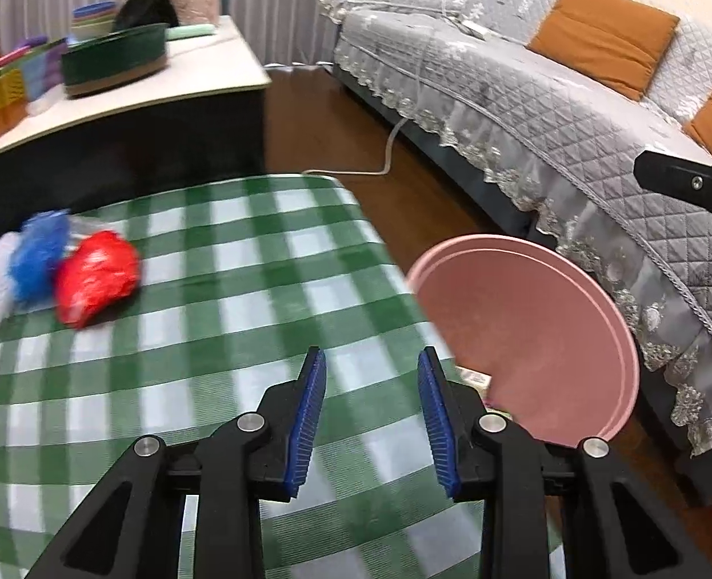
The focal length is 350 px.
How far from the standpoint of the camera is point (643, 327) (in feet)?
1.421

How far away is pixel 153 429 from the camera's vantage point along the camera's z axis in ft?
0.535

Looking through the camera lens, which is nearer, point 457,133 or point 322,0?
point 457,133

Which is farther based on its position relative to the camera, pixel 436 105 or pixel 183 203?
pixel 436 105

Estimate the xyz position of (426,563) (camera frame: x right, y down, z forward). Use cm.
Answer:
(3.2, 13.6, 13.2)

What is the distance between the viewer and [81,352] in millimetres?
184

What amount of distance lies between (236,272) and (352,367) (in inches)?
4.40

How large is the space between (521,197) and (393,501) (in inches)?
25.90

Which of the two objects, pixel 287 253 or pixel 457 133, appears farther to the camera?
pixel 457 133

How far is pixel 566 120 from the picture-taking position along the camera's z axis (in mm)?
495

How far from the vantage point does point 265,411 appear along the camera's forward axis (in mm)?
87

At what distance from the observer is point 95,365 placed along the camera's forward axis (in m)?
0.180

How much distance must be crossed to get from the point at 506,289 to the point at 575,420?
0.182 m

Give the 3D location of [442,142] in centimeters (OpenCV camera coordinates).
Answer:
(21.4, -36.5, 80.2)

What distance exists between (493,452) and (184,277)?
0.774 feet

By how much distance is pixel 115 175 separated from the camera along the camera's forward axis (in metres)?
0.266

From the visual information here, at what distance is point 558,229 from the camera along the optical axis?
589 millimetres

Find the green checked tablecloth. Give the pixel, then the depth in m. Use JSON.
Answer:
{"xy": [202, 371], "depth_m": 0.193}
